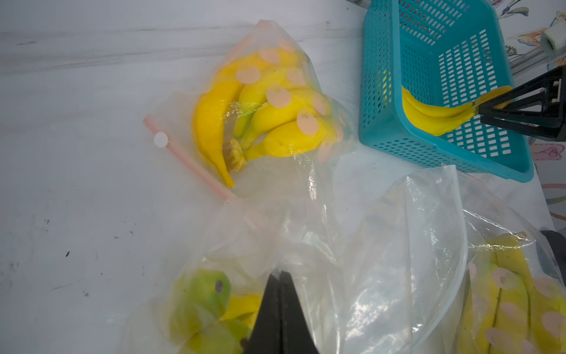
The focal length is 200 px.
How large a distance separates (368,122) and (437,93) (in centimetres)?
25.5

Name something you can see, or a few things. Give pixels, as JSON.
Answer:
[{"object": "bag", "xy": [305, 239]}]

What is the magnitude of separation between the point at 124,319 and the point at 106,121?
0.19 metres

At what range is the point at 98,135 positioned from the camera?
8.27 inches

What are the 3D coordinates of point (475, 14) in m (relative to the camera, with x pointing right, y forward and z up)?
(0.386, 0.391, 0.292)

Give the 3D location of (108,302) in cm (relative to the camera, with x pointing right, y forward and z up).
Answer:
(-15.9, 18.3, -11.3)

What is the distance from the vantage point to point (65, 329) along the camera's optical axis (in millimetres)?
171

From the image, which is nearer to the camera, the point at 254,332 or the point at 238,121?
the point at 254,332

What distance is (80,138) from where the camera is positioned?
0.20 meters

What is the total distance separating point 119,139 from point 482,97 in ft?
1.58

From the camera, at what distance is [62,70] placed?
8.40 inches

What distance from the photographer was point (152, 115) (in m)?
0.23

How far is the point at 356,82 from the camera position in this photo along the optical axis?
36.0 centimetres

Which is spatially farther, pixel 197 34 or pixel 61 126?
pixel 197 34

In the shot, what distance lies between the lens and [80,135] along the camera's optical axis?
205 mm

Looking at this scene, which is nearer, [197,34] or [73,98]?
[73,98]

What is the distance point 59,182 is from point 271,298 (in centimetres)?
24.2

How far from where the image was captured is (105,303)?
18.3cm
